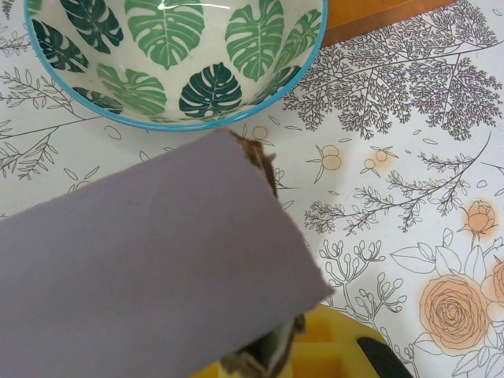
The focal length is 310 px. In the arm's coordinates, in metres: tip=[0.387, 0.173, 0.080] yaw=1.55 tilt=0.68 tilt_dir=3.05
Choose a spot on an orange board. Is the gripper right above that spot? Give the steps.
Orange board: at (352, 19)
Going straight down, the gripper lands at: (249, 289)
Error right in the picture ≈ 0.060 m
Error up in the picture ≈ 0.149 m
Picture right, in the arm's axes = (cos(yaw), sin(yaw)) = (cos(1.55), sin(1.55)) = (0.021, 1.000)
Picture up, in the arm's axes = (-sin(yaw), cos(yaw)) = (-1.000, 0.021)
Move = error right · picture right + error up · picture up = 0.060 · (0.021, 1.000) + 0.149 · (-1.000, 0.021) = (-0.148, 0.063) m
Goal = tip + move = (0.387, 0.173) + (-0.148, 0.063) = (0.239, 0.236) m
Distance to move = √((-0.148)² + 0.063²) = 0.161 m
Lined up (within 0.02 m)? 0.161 ≥ 0.02, so no
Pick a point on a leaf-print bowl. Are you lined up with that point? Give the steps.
Leaf-print bowl: at (160, 64)
Going straight down, the gripper lands at: (249, 289)
Error right in the picture ≈ -0.048 m
Error up in the picture ≈ 0.119 m
Picture right, in the arm's axes = (cos(yaw), sin(yaw)) = (cos(1.55), sin(1.55)) = (0.021, 1.000)
Picture up, in the arm's axes = (-sin(yaw), cos(yaw)) = (-1.000, 0.021)
Move = error right · picture right + error up · picture up = -0.048 · (0.021, 1.000) + 0.119 · (-1.000, 0.021) = (-0.120, -0.046) m
Goal = tip + move = (0.387, 0.173) + (-0.120, -0.046) = (0.267, 0.127) m
Distance to move = √((-0.120)² + (-0.046)²) = 0.129 m
Lined up (within 0.02 m)? 0.129 ≥ 0.02, so no
